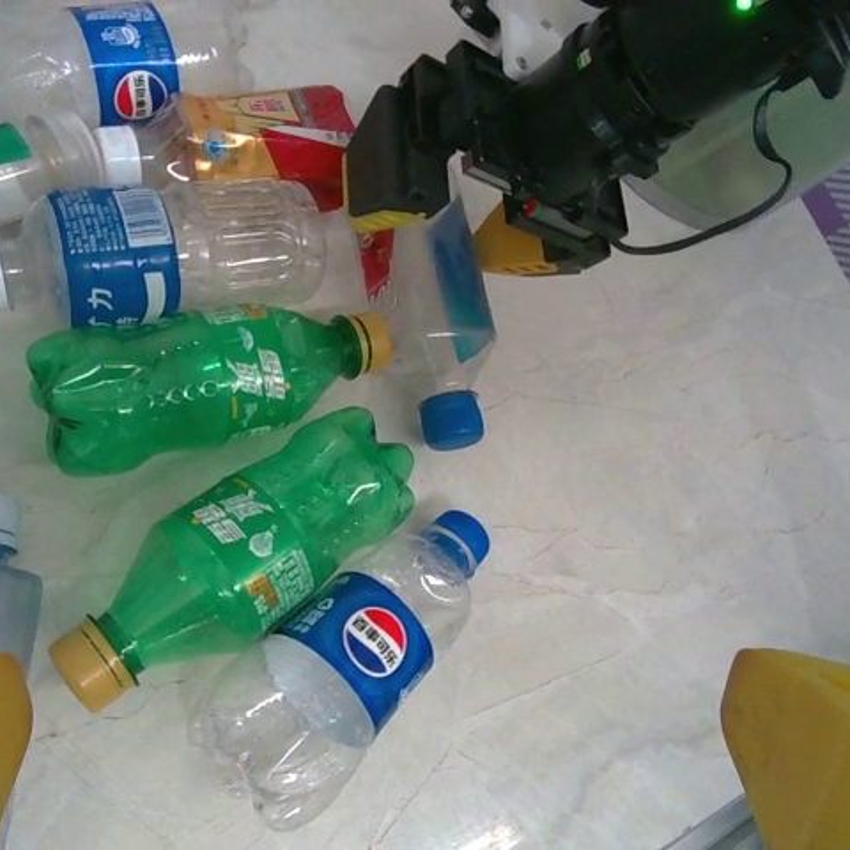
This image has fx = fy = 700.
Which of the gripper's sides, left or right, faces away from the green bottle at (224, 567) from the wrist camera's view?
right
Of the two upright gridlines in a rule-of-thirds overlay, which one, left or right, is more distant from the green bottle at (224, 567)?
right
